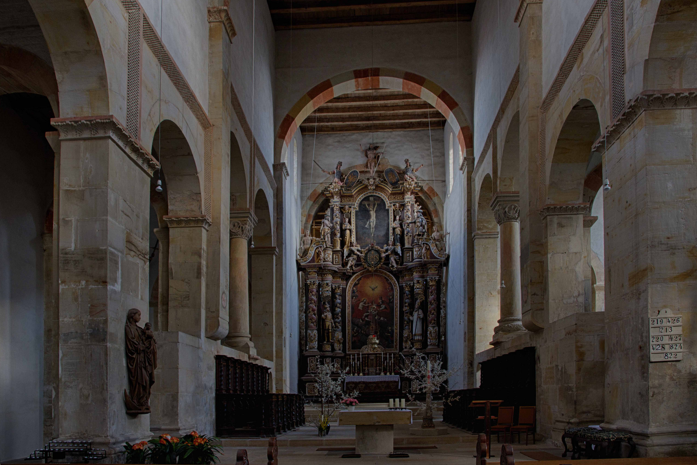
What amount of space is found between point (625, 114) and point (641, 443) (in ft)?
11.5

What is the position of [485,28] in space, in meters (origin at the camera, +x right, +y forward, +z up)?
(3.51, 18.82, 5.24)

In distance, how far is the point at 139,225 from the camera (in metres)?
9.11

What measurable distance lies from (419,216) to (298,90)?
8.00m

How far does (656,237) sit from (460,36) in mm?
14983

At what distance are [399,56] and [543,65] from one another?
9.13 metres

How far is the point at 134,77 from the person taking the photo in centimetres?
942

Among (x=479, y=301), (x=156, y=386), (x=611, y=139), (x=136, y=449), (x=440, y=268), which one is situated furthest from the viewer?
(x=440, y=268)

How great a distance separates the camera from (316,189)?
93.4ft

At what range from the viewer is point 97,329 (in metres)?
7.92

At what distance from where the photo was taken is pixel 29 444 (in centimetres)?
1314

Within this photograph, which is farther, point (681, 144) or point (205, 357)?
point (205, 357)

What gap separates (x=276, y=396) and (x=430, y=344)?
42.0 ft

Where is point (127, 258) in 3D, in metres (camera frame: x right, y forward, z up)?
(-2.62, 8.67, -0.31)

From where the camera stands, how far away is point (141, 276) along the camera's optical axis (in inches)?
359

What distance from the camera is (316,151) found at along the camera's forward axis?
1126 inches

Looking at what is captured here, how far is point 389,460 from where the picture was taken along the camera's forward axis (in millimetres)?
9337

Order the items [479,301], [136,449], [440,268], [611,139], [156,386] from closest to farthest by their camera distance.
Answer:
[136,449] → [611,139] → [156,386] → [479,301] → [440,268]

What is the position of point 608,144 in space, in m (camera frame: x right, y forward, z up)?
(3.14, 8.84, 1.06)

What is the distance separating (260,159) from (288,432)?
6.88 meters

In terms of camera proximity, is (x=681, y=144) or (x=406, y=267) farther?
(x=406, y=267)

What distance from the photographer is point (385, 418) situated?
9.59m
